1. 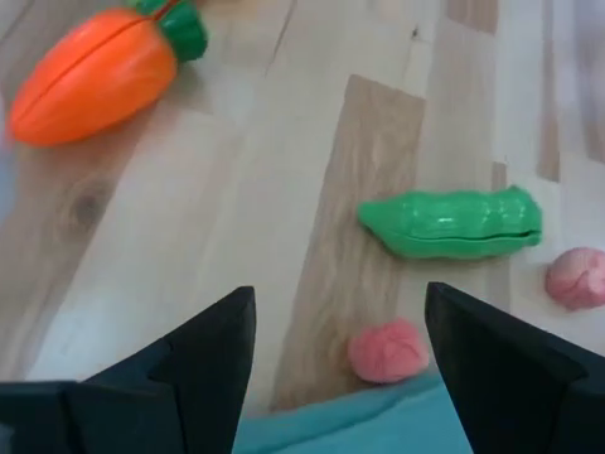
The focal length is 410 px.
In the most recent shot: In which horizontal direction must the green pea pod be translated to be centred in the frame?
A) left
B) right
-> A)
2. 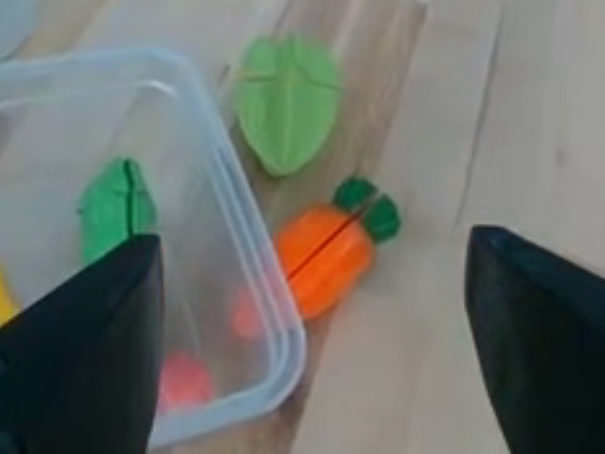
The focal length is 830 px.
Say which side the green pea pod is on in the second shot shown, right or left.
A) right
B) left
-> B)
